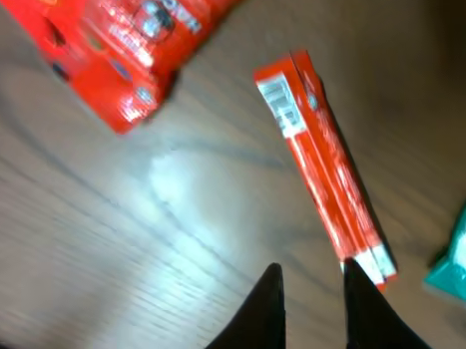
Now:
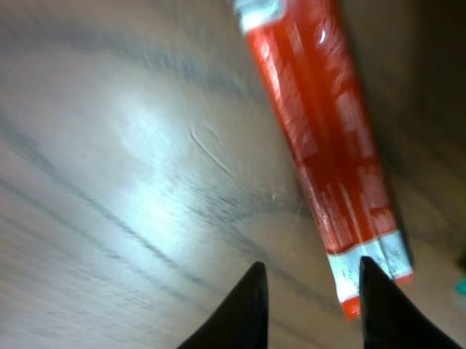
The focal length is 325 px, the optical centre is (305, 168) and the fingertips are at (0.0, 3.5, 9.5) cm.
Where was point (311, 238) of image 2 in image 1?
[328, 252]
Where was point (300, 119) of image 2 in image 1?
[317, 180]
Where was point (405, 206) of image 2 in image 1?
[385, 227]
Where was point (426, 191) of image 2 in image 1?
[397, 217]
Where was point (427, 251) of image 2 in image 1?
[404, 257]
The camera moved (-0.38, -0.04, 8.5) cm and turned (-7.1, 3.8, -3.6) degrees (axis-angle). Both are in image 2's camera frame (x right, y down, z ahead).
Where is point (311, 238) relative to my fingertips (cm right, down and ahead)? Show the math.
Match in image 1: (328, 252)
Lens distortion: small
Corrected for the turn = (328, 252) rotated by (7.1, -3.8, 3.6) degrees = (302, 211)
Shift in y = 211 - 238 = -27 px
Pixels from centre = 211 - 168 = 43 px
Depth = (focal length · move down - pixels from centre · move ahead) / shift = (325 · (-0.04) - 43 · 8.5) / (-27) = (-13 - 365.5) / (-27) = -378.5 / (-27) = 14.0 cm
Right of the camera = (x - centre x) · depth / focal length = (311 - 305) · 14.0 / 325 = 0.3 cm
Down from the camera = (y - centre y) · depth / focal length = (238 - 168) · 14.0 / 325 = 3.0 cm
From the fingertips = (right, down, depth) - fingertips = (0.3, 3.0, 14.0) - (0.0, 3.5, 9.5) = (0.3, -0.5, 4.5) cm
Would closing now pinch that exact spot? no
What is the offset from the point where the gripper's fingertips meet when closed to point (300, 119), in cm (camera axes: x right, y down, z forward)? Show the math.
Match in image 1: (317, 180)
Lens distortion: small
Corrected for the turn = (317, 180) rotated by (7.1, -3.8, 3.6) degrees = (296, 140)
Shift in y = 140 - 119 = 21 px
Pixels from centre = 140 - 168 = -28 px
Depth = (focal length · move down - pixels from centre · move ahead) / shift = (325 · (-0.04) - (-28) · 8.5) / 21 = (-13 - (-238)) / 21 = 225 / 21 = 10.7 cm
Right of the camera = (x - centre x) · depth / focal length = (300 - 305) · 10.7 / 325 = -0.2 cm
Down from the camera = (y - centre y) · depth / focal length = (119 - 168) · 10.7 / 325 = -1.6 cm
From the fingertips = (right, down, depth) - fingertips = (-0.2, -1.6, 10.7) - (0.0, 3.5, 9.5) = (-0.2, -5.1, 1.2) cm
Would closing now pinch that exact spot? no
